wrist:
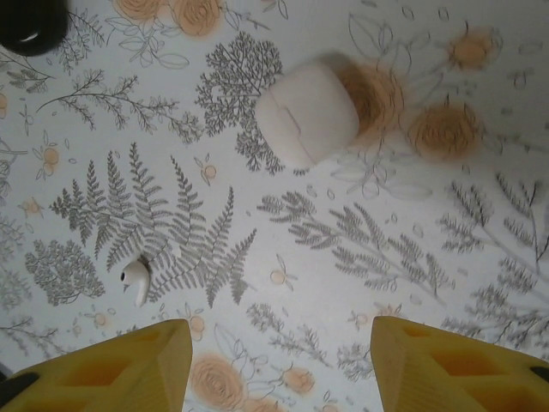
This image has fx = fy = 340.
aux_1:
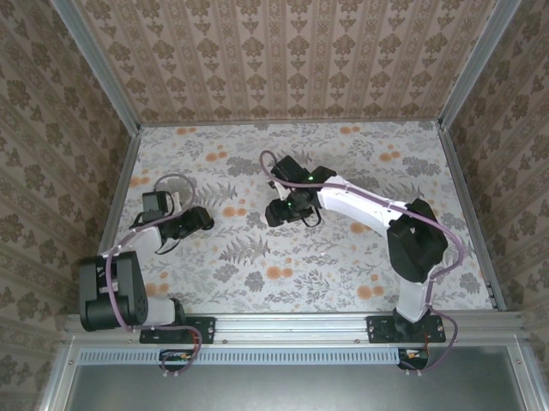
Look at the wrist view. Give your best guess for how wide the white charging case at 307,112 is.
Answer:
Just about 4.4 centimetres.
